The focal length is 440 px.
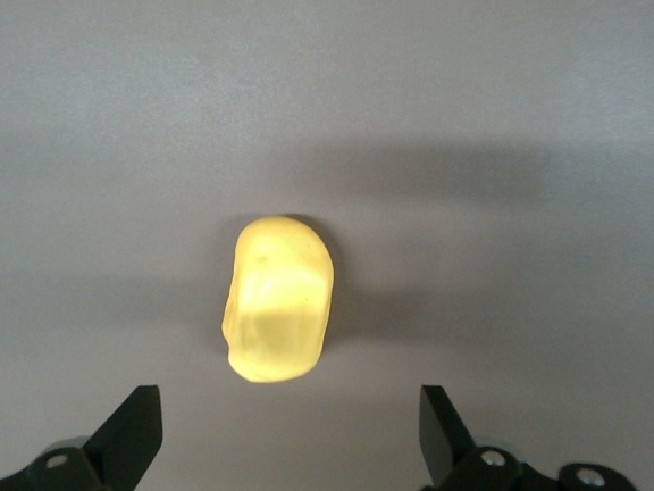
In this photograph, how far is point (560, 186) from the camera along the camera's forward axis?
0.799 feet

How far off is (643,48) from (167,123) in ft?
0.82

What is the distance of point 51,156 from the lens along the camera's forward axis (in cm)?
24.5

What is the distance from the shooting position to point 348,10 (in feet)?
0.73

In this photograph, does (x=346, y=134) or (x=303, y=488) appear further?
(x=303, y=488)

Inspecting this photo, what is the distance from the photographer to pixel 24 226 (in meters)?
0.26

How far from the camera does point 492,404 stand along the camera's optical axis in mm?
277

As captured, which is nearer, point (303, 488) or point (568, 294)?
point (568, 294)

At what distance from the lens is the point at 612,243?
0.821 ft

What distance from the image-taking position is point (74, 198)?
251 mm

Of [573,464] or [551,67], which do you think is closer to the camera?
[573,464]

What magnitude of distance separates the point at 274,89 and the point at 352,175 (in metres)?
0.06

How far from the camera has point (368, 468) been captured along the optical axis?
291 mm

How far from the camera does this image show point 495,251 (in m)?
0.25

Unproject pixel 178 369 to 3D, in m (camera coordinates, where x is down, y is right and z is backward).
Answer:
(0.079, -0.094, -0.276)

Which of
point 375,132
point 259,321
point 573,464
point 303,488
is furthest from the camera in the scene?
point 303,488

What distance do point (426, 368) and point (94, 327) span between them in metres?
0.21

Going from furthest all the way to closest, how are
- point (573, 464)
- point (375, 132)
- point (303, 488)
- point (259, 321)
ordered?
point (303, 488)
point (375, 132)
point (259, 321)
point (573, 464)

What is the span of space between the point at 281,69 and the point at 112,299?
16.8 centimetres

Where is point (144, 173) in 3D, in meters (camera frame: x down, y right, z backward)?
(-0.041, -0.103, -0.247)

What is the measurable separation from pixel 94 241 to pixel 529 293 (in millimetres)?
258

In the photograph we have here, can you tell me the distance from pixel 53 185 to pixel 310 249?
0.16 metres

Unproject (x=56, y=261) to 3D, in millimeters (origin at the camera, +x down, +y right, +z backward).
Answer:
(10, -163, -261)
